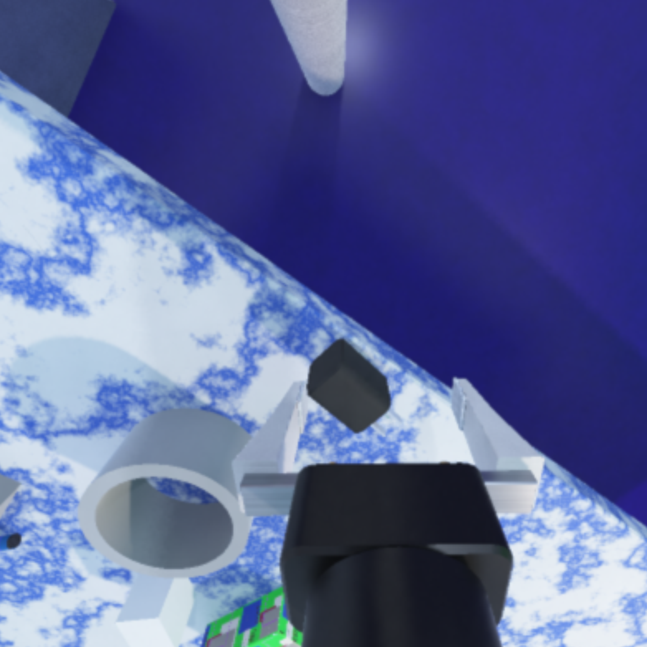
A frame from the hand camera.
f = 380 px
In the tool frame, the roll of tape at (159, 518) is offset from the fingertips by 14.4 cm to the left, 12.1 cm down and 3.4 cm forward.
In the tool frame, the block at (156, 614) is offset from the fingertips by 15.2 cm to the left, 19.1 cm down and 1.5 cm forward.
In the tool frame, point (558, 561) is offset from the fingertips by 15.9 cm to the right, 21.1 cm down and 6.9 cm forward.
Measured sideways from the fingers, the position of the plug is 1.4 cm to the left.
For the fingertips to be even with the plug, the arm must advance 1.9 cm.
